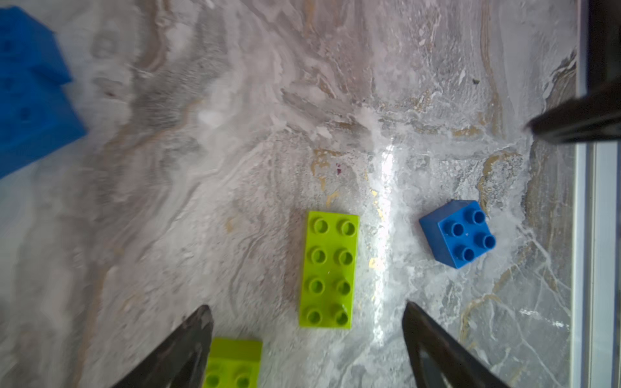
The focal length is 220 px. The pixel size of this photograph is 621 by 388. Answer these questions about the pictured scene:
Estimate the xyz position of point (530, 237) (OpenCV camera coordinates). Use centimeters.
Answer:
(17.2, 3.4, 16.8)

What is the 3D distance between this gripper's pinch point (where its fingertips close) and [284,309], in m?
0.06

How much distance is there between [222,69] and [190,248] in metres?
0.11

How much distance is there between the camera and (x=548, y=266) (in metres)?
0.17

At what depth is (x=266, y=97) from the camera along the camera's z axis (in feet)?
0.49

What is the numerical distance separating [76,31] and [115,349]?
0.19m

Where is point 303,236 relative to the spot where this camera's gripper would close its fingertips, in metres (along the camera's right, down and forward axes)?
(-0.003, -0.021, 0.054)

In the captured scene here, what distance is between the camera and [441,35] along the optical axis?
16.6 cm

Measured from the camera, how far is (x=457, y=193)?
163mm

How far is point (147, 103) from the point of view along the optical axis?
0.462ft

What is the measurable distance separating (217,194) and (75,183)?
0.280 ft

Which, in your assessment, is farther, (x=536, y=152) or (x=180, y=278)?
(x=536, y=152)

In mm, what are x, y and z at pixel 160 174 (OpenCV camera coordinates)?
(-95, -10, 140)

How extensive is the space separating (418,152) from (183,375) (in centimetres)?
17.5

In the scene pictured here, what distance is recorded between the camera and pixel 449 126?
164 millimetres

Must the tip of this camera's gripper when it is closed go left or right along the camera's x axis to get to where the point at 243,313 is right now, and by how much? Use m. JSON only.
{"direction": "left", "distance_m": 0.043}

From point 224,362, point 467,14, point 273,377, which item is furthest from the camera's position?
point 467,14

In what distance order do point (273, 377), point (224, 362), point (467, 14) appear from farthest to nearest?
point (467, 14) > point (273, 377) > point (224, 362)

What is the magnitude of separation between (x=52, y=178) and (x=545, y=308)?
35.3cm

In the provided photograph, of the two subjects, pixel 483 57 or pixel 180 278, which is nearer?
pixel 180 278

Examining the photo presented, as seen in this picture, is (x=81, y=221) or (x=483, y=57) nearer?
(x=81, y=221)

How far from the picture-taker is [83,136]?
135 millimetres

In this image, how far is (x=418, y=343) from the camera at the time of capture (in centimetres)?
8.3

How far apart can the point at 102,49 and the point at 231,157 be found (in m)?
0.10

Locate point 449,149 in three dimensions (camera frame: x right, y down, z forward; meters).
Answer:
(0.106, -0.029, 0.163)

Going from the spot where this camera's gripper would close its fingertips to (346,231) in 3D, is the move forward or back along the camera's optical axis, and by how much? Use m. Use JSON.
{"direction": "forward", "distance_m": 0.037}

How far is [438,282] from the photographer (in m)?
0.16
